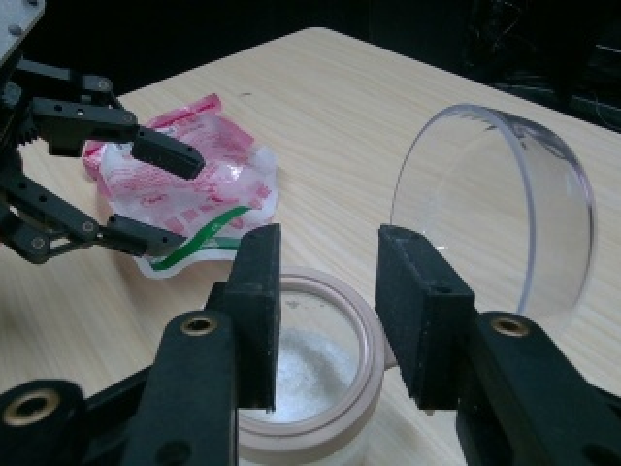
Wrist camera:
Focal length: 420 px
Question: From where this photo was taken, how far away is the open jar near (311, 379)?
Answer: 17.5 cm.

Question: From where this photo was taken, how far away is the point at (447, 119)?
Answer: 13.5 cm.

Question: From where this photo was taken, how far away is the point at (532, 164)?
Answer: 9.6 cm.

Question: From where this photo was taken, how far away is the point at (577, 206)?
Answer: 9.9 cm.

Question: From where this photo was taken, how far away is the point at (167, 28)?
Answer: 111.5 cm.

